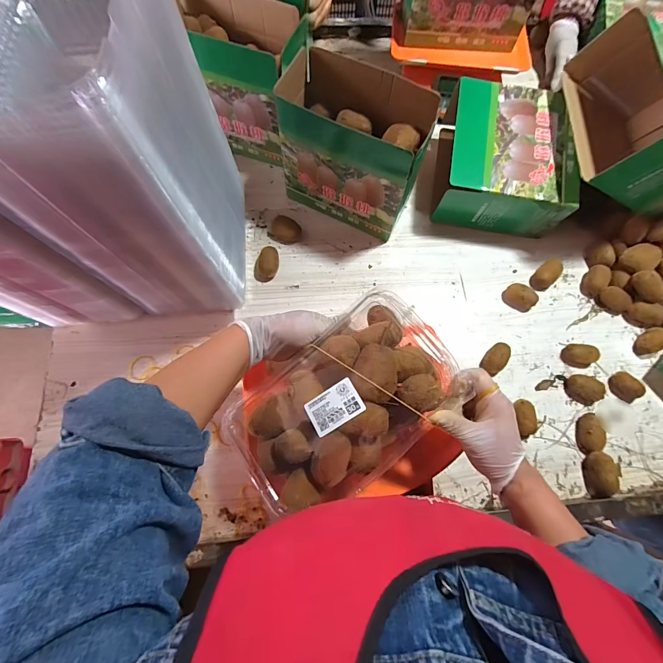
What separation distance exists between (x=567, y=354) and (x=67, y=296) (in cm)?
83.6

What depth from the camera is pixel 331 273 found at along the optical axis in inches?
26.96

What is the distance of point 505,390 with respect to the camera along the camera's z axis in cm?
62.4

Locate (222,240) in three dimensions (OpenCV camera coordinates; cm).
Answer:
(-15.8, -13.4, 50.0)

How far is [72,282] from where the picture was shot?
1.473 ft

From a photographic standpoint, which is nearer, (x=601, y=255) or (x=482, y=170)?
(x=482, y=170)

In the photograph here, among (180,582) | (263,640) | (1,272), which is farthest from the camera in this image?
(1,272)

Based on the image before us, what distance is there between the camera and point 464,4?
2.135 feet

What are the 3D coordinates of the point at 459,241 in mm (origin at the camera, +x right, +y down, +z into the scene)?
(274, -192, 727)

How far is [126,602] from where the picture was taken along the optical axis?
184mm

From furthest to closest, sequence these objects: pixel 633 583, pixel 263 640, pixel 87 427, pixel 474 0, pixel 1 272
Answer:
pixel 474 0
pixel 1 272
pixel 633 583
pixel 87 427
pixel 263 640

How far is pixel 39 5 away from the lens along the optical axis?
35.9 centimetres

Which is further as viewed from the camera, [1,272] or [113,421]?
[1,272]

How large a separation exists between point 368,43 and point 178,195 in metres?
0.83

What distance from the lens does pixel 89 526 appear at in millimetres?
213

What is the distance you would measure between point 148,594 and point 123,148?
0.32 metres

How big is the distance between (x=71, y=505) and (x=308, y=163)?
0.58m

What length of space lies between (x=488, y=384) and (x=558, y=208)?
1.529 feet

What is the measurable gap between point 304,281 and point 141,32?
0.43 meters

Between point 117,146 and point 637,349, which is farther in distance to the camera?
point 637,349

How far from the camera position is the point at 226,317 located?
649 millimetres

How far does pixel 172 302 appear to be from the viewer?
1.841 feet

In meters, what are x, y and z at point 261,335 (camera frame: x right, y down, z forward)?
(-0.081, 0.004, 0.400)
